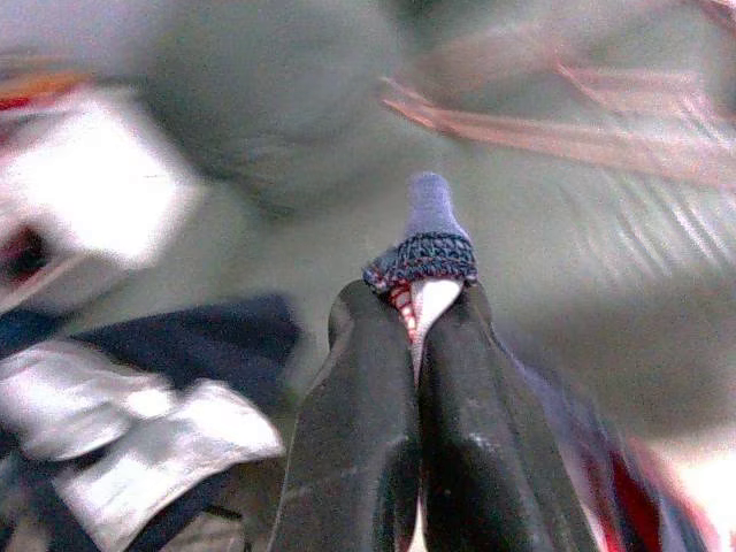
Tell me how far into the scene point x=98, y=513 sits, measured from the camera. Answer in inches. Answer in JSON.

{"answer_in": 18.7}

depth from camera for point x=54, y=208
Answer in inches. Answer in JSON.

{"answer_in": 33.7}

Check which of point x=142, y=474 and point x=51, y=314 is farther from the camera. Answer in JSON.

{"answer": "point x=51, y=314"}

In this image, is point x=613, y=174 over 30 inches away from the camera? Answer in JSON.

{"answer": false}

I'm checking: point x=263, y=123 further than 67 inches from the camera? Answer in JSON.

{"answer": false}

